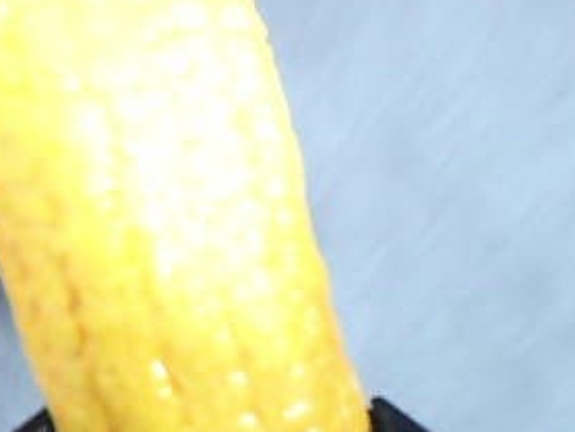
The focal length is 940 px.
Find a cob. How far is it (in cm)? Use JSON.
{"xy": [141, 263], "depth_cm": 9.6}
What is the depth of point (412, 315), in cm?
26.6
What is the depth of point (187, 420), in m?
0.099
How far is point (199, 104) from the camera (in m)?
0.097
